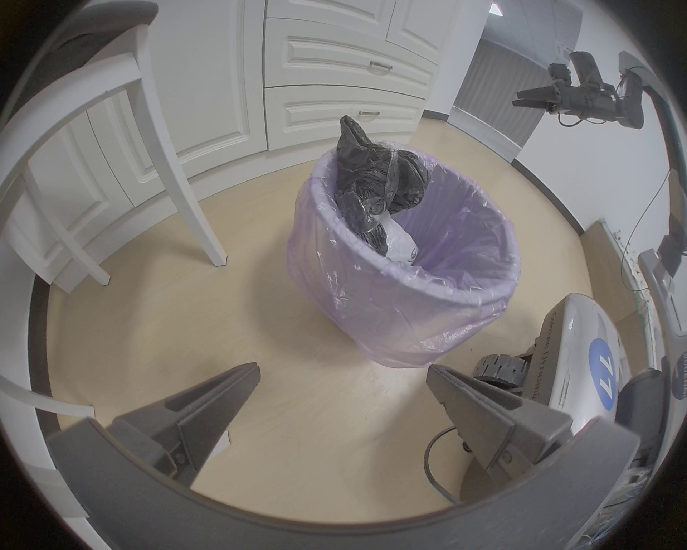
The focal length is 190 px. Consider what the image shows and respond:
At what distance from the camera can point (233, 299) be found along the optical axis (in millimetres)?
321

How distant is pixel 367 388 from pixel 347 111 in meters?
0.78

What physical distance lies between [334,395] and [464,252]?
28.3 cm

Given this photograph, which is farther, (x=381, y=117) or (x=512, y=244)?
(x=381, y=117)

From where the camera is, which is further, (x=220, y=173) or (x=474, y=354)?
(x=220, y=173)

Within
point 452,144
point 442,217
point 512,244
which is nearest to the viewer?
point 512,244

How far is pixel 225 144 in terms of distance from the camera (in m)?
0.37

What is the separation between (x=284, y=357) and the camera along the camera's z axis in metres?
0.29

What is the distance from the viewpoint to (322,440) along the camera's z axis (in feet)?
0.74

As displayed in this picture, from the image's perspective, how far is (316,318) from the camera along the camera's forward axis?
0.33 metres

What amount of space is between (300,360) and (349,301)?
8.17 inches

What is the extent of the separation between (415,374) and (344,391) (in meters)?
0.13

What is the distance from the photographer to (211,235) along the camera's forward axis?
0.29m

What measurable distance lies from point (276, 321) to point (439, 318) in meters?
0.27

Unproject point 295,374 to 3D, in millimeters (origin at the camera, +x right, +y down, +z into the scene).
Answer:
(-77, 159, 275)

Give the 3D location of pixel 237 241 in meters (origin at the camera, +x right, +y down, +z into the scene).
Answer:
(-0.243, -0.080, 0.390)

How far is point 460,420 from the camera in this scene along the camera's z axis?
0.06 metres

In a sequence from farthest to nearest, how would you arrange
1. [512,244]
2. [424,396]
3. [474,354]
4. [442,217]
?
[474,354] > [424,396] > [442,217] > [512,244]

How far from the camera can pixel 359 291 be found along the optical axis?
129mm

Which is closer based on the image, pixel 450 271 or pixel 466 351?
pixel 450 271

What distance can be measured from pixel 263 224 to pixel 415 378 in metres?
0.47

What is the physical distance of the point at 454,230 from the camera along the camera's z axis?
23.2 centimetres

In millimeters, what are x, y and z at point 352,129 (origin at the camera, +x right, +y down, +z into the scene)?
(10, -145, 155)
